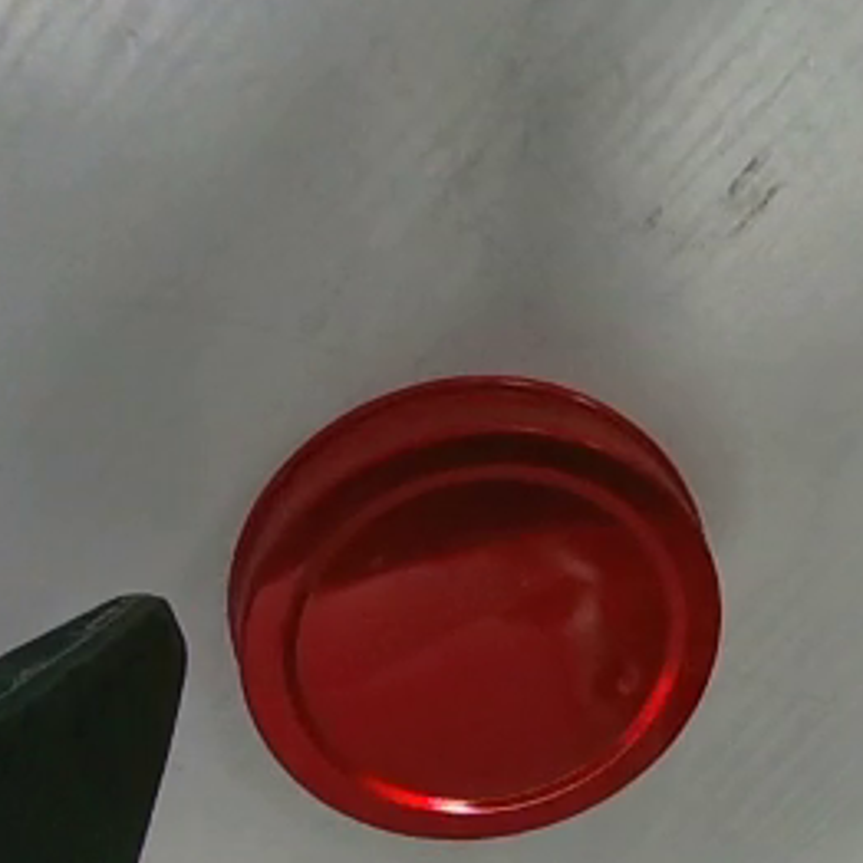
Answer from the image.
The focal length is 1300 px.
the red lid breadth	6.0 cm
